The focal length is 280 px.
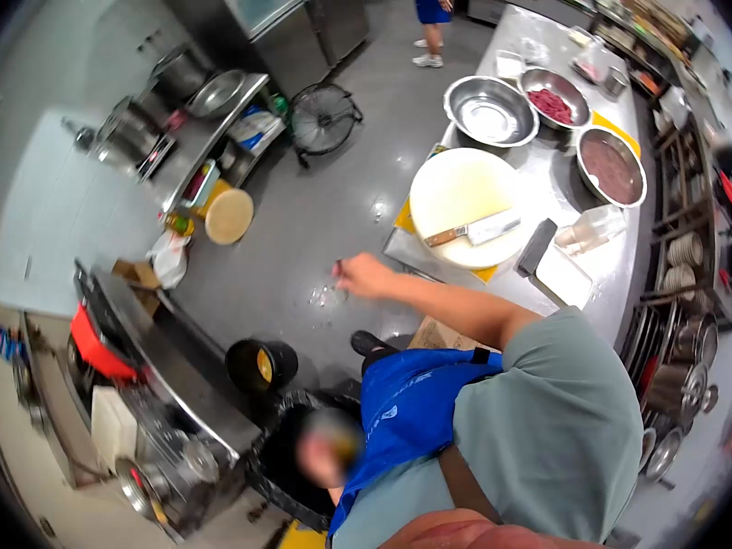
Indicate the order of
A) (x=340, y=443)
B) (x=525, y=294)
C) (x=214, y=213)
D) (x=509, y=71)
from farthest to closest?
(x=214, y=213) → (x=509, y=71) → (x=525, y=294) → (x=340, y=443)

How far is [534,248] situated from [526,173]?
0.833ft

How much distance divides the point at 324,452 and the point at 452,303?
46.3 cm

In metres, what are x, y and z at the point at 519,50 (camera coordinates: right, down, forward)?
(0.691, -0.978, 0.799)

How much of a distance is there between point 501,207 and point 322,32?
1.840m

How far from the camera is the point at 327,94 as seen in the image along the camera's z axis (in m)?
1.466

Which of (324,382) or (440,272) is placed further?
(324,382)

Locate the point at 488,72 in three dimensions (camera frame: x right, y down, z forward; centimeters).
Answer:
(50.6, -81.6, 84.7)

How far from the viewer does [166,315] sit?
1.511 m

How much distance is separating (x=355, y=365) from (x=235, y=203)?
1.173 meters

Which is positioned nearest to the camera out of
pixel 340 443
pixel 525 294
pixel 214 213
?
pixel 340 443

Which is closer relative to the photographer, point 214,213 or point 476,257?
point 476,257

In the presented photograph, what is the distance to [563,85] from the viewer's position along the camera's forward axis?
0.681m

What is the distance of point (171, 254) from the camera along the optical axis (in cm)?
168.2

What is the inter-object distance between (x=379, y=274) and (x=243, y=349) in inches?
49.03

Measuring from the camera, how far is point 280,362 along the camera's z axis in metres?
1.388

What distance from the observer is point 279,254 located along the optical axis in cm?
167.8

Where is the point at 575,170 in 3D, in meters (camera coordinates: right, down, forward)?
(0.761, -0.363, 0.755)

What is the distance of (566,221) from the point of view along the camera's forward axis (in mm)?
720

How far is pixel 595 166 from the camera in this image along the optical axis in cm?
68.3

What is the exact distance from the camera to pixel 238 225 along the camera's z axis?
5.175 ft

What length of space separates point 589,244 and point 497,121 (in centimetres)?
62.6

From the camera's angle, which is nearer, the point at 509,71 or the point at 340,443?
the point at 340,443
